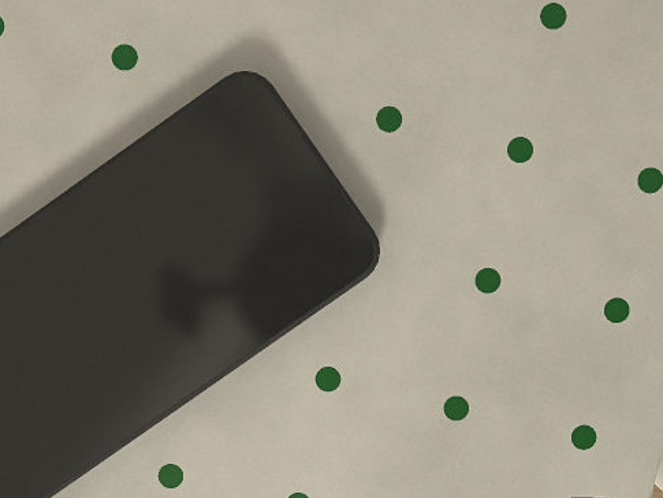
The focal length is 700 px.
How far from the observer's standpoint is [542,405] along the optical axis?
233mm

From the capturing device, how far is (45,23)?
8.66 inches

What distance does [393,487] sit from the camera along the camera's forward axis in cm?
23.4

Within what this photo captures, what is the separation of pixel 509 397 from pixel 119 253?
134 millimetres

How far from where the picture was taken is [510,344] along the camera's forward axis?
23.1cm

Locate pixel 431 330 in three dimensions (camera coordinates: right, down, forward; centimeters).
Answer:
(3.3, 2.7, 23.0)

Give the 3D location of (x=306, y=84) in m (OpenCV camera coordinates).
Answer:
(-0.008, -0.053, 0.223)

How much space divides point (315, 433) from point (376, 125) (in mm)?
103

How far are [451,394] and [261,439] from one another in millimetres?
64

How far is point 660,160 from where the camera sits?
22.8cm

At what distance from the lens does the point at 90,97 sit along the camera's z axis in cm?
22.2

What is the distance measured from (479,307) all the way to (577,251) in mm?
37

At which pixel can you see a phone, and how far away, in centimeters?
(122,300), 21.8 centimeters

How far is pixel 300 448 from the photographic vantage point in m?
0.232

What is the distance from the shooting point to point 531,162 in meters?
0.227
